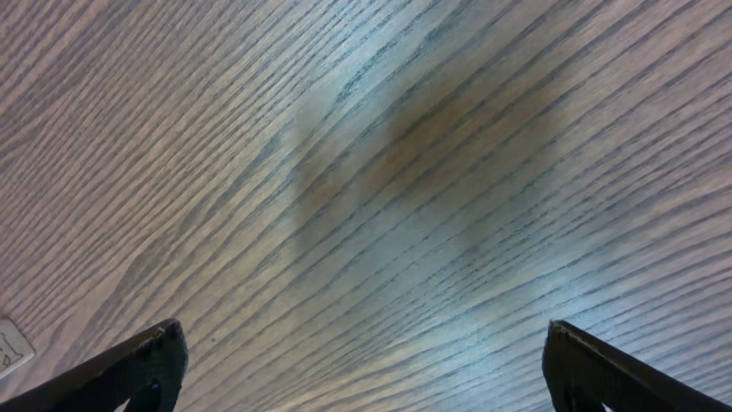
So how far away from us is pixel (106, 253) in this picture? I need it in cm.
20.6 cm
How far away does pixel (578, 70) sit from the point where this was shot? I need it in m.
0.143 m
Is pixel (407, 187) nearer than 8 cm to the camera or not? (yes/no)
no
